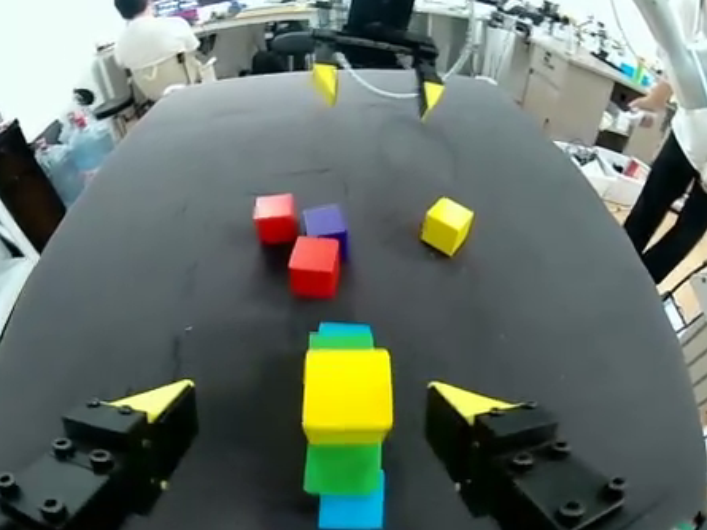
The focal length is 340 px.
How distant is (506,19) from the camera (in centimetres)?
162.8

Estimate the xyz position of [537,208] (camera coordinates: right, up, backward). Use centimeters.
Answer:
(20.3, 6.0, -32.3)

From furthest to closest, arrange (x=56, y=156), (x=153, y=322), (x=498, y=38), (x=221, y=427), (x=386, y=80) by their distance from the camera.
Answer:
(x=498, y=38) > (x=56, y=156) > (x=386, y=80) > (x=153, y=322) > (x=221, y=427)

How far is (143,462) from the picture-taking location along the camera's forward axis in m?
0.061

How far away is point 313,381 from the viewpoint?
4.37 inches

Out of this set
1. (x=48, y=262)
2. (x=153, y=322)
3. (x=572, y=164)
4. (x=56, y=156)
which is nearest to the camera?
(x=153, y=322)

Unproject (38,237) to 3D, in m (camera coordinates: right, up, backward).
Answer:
(-1.539, 0.141, -1.102)

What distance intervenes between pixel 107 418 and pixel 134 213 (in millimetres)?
311

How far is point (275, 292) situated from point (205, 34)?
245.5cm

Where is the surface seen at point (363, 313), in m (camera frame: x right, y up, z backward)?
(0.007, -0.034, -0.235)

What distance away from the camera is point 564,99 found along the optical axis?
1.408 meters

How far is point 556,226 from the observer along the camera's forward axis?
30.7 centimetres

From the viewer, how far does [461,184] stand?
34.0 centimetres

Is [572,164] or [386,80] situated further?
[386,80]

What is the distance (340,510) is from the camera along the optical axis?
0.126 meters

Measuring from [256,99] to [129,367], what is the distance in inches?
17.90

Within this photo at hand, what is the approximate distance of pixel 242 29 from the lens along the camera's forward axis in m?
2.023

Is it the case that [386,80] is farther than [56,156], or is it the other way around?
[56,156]

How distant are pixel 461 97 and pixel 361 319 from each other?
0.467 meters

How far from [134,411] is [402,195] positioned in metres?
0.295

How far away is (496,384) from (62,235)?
0.452 metres

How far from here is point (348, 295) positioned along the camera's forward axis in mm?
244

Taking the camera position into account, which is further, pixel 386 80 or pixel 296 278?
pixel 386 80
